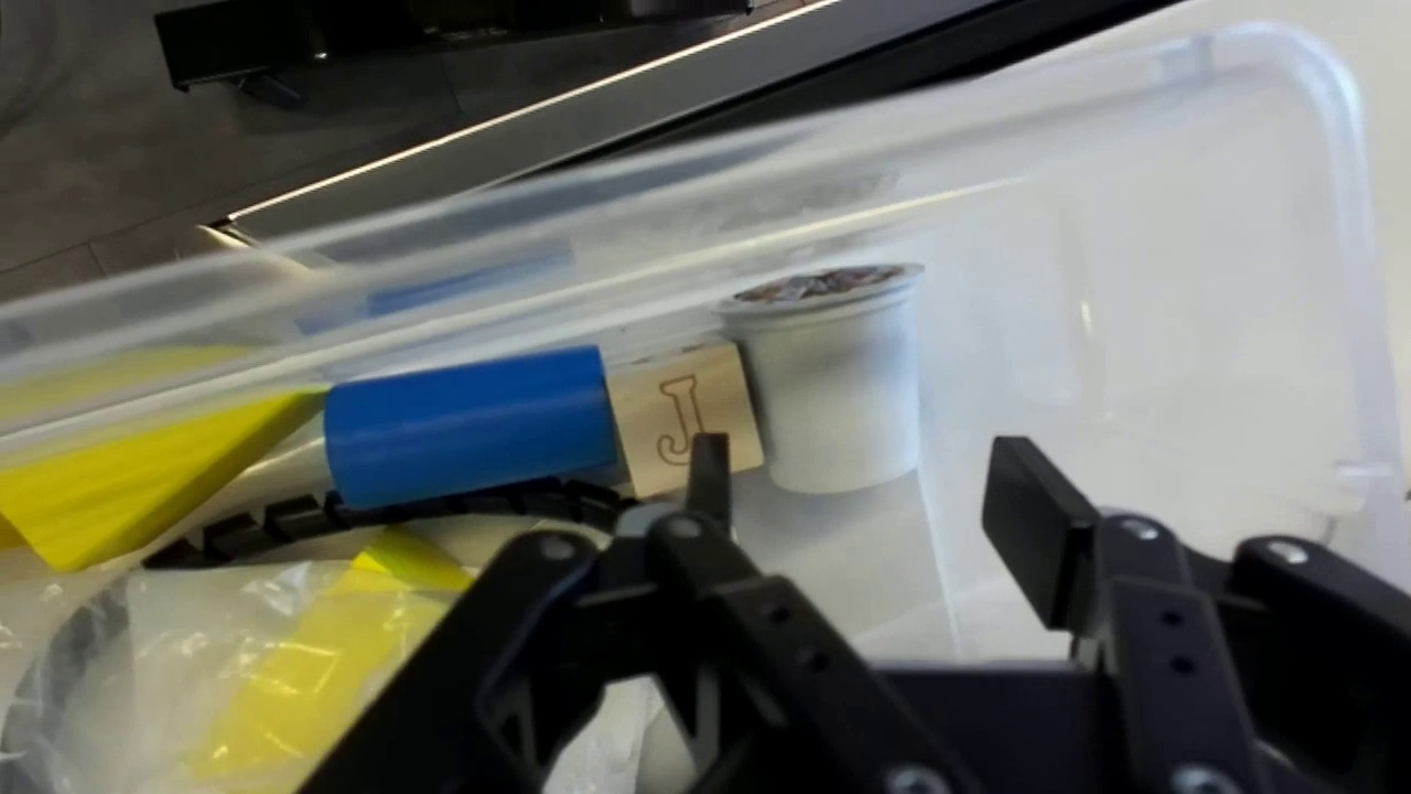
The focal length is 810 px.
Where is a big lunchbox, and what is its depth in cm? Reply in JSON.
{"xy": [1224, 253], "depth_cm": 24.0}
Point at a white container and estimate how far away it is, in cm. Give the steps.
Pixel: (837, 387)
Endpoints: (816, 271), (848, 491)
Size in pixels = sqrt((848 - 816)^2 + (491 - 271)^2) = 222 px
Real size: about 5.7 cm
Depth = focal length * real size / size in pixels = 810 * 5.7 / 222 = 20.8 cm
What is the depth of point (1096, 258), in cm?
23.4
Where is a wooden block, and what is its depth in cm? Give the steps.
Pixel: (649, 387)
Endpoints: (618, 434), (750, 401)
Size in pixels = sqrt((750 - 618)^2 + (434 - 401)^2) = 136 px
Real size: about 3.2 cm
Depth = focal length * real size / size in pixels = 810 * 3.2 / 136 = 19.1 cm
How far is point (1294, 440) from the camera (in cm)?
24.8
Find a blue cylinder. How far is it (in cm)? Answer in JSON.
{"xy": [475, 426], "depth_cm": 18.6}
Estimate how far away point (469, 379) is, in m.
0.191
